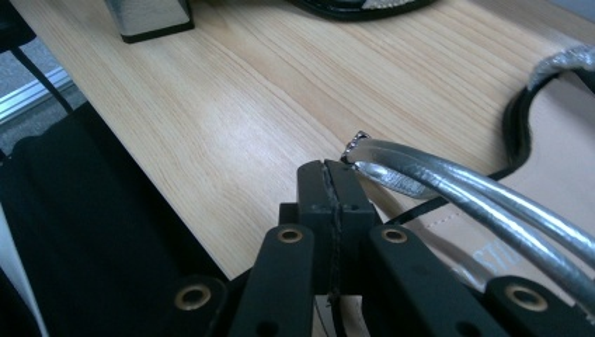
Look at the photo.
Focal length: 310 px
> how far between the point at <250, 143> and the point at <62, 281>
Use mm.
Roughly 150 mm.
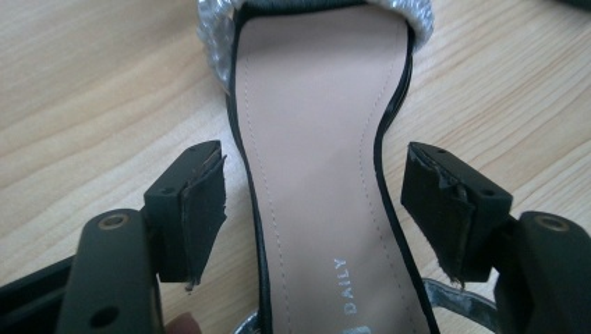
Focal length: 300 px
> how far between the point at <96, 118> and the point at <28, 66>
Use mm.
Roughly 42 mm.
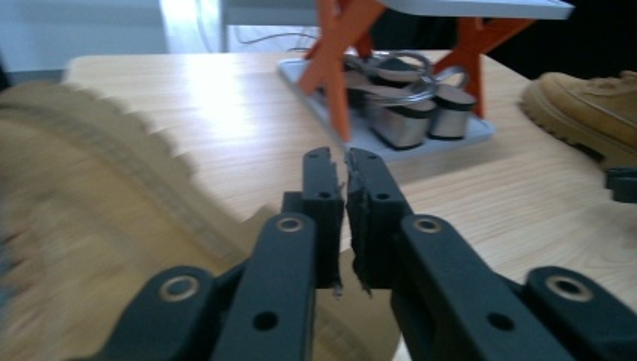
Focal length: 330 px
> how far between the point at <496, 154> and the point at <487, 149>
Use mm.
Roughly 12 mm.
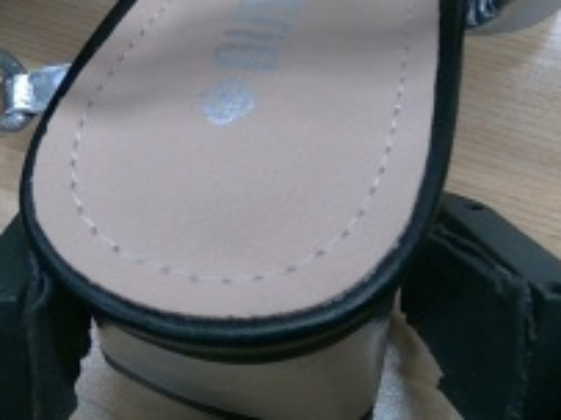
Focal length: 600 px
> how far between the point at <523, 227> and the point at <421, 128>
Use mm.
Roughly 62 mm.
